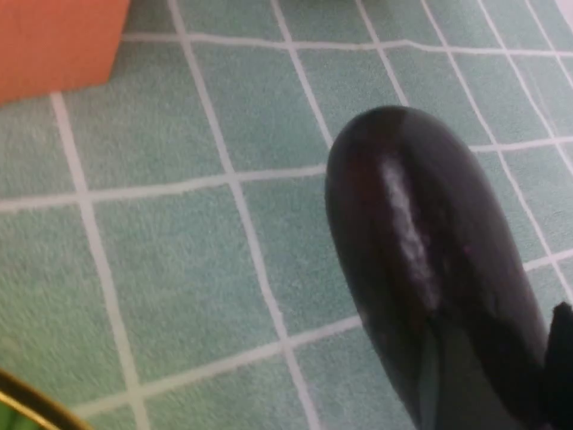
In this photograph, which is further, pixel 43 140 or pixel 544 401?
pixel 43 140

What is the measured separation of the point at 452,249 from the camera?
0.404ft

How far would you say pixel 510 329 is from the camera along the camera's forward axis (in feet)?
0.378

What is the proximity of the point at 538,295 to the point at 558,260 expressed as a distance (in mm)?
24

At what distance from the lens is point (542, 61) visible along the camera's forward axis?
27.3 centimetres

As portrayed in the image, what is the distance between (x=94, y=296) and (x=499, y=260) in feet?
0.315

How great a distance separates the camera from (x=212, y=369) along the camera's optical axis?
0.444 ft

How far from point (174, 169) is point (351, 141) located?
0.166ft

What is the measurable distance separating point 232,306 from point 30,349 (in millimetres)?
49

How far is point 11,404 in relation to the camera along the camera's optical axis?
0.352ft

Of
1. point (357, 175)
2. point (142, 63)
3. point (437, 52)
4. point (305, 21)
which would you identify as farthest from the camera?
point (437, 52)

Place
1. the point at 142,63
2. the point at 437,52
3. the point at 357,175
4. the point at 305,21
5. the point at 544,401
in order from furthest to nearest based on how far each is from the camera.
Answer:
the point at 437,52
the point at 305,21
the point at 142,63
the point at 357,175
the point at 544,401

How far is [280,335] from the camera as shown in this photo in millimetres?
147

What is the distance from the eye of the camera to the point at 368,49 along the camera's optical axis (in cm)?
21.5

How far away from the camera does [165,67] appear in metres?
0.167

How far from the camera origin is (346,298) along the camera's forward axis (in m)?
0.161

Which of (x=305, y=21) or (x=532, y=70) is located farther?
(x=532, y=70)

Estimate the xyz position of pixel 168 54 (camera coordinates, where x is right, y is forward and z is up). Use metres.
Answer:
(-0.037, 0.169, 0.050)

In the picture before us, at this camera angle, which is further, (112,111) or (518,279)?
(112,111)

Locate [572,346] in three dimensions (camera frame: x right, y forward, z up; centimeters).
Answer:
(5.1, 9.5, -2.3)

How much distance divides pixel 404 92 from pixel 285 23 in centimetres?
5.3

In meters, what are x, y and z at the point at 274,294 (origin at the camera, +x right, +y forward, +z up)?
(-0.003, 0.152, -0.022)

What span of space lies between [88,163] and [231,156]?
41 mm
